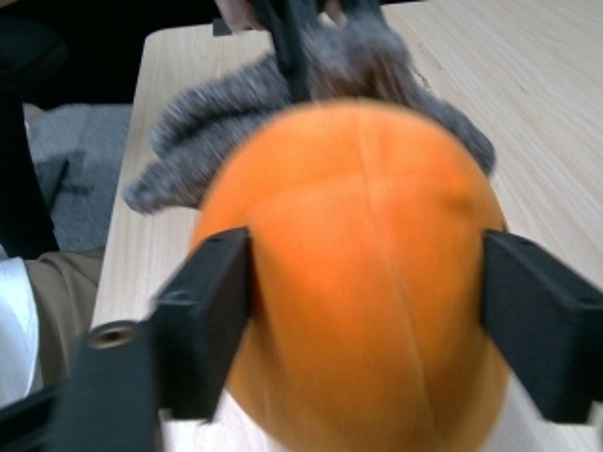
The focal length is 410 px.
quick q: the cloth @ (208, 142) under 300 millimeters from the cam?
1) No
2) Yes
2
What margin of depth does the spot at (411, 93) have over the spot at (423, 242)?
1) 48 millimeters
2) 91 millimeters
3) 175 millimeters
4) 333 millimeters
1
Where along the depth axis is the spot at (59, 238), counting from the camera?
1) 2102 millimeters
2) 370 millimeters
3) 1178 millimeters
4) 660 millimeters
3
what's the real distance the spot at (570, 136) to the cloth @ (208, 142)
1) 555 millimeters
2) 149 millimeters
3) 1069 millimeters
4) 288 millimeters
4
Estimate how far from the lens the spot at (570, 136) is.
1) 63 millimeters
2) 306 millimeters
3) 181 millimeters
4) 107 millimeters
2
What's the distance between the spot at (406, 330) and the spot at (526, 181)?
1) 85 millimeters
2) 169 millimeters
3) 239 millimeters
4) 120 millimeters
3
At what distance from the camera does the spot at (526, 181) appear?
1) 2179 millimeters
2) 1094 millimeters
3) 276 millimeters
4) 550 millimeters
3
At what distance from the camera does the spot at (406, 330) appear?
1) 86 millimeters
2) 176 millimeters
1
